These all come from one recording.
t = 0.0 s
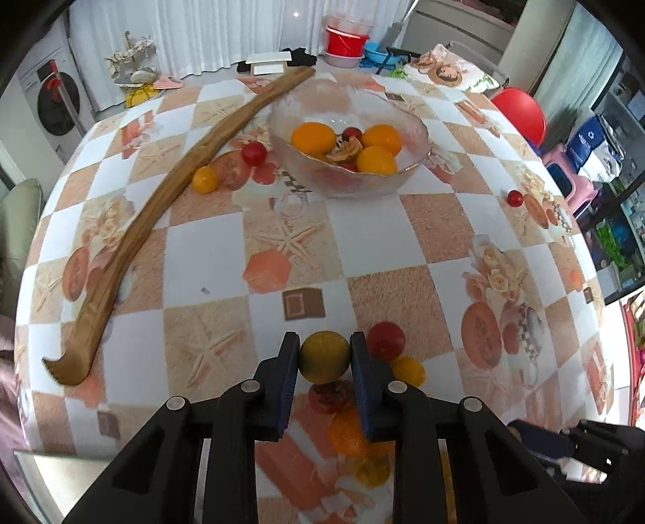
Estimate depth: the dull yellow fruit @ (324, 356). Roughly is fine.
Approx. 11 cm.
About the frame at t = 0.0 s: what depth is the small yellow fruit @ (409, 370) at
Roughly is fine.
Approx. 13 cm.
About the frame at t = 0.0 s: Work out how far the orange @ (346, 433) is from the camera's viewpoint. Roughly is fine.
Approx. 10 cm.
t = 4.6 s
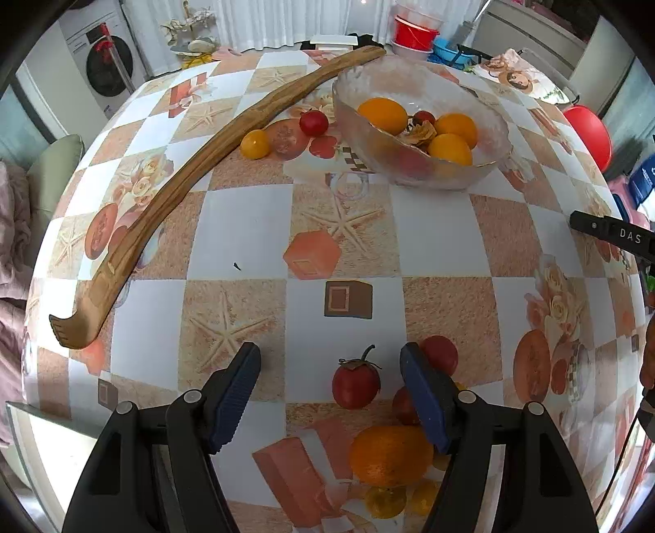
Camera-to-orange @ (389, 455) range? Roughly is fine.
Approx. 8 cm.
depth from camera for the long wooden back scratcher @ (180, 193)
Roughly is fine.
Approx. 15 cm.
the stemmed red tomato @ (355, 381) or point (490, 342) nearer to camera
The stemmed red tomato @ (355, 381).
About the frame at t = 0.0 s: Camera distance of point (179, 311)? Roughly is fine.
Approx. 14 cm.
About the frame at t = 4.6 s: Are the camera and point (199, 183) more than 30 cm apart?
No.
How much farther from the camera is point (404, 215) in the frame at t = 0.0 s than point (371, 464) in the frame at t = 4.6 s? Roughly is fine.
11 cm.
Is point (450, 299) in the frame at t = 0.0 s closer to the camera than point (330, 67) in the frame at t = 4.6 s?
Yes.
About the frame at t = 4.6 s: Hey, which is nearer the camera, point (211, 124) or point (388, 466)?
Point (388, 466).
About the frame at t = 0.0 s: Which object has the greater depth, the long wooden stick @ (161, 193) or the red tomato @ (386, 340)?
The long wooden stick.
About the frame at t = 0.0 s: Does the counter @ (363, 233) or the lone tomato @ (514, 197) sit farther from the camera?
The lone tomato.
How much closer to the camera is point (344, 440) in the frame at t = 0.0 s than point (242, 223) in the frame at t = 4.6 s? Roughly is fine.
5 cm.
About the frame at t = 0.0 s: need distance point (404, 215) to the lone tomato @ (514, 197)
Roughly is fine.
Approx. 15 cm.
